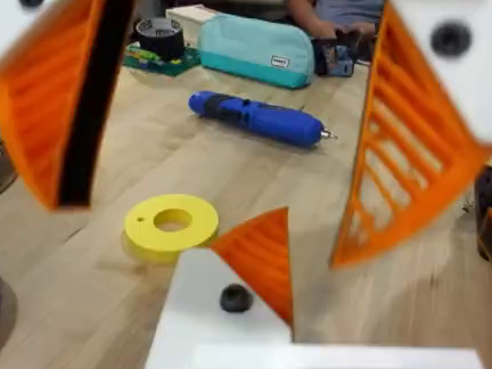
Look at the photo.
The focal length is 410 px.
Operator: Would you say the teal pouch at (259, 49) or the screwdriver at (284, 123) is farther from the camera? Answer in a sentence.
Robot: Ranking the teal pouch at (259, 49) and the screwdriver at (284, 123) by depth, the farther comes out as the teal pouch.
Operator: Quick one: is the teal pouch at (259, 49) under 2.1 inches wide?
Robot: no
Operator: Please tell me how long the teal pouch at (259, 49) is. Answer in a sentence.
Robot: A ruler laid along the teal pouch at (259, 49) would read about 9.0 inches.
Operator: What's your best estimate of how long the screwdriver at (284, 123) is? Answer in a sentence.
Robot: The span of the screwdriver at (284, 123) along its longest direction is 8.8 inches.
